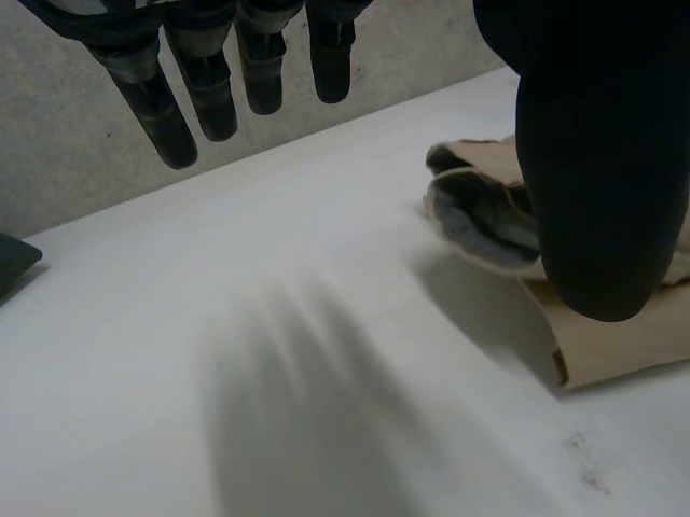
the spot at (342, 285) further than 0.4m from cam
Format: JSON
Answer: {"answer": false}
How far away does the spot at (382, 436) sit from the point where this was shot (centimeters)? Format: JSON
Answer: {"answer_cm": 18.6}
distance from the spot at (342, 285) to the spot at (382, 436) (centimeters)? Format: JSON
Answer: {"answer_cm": 12.6}
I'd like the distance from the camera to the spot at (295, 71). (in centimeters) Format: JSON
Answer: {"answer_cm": 70.3}
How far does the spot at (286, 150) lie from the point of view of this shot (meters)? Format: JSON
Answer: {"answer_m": 0.690}
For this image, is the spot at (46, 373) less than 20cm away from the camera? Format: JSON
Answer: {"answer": false}
